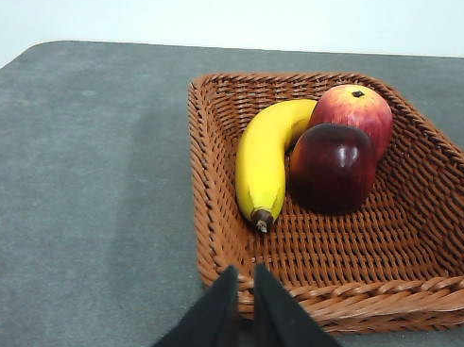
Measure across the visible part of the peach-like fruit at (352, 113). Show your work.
Real span: about 6.4 cm
Edge pixels: (321, 96), (391, 135)
Apparent span = sqrt((391 - 321)^2 + (135 - 96)^2) = 80 px
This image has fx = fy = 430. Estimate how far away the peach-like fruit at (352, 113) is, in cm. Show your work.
Distance = focal length * real span / apparent span = 430 * 6.4 / 80 = 34.4 cm
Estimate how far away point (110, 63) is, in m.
0.607
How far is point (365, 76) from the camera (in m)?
0.432
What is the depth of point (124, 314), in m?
0.249
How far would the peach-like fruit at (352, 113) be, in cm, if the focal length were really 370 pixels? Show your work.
Distance = focal length * real span / apparent span = 370 * 6.4 / 80 = 29.6 cm
